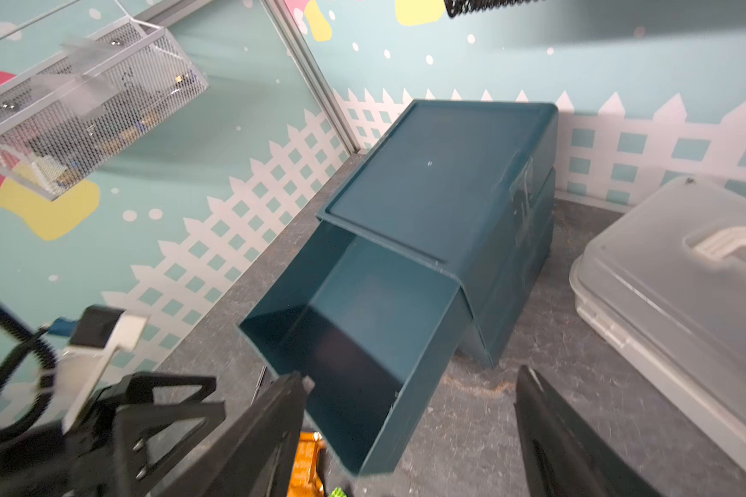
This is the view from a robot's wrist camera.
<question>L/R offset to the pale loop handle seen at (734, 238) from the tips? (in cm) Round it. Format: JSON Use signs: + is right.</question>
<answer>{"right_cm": 29}</answer>
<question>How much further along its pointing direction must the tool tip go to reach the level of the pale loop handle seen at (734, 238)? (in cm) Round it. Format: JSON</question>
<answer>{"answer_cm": 16}</answer>
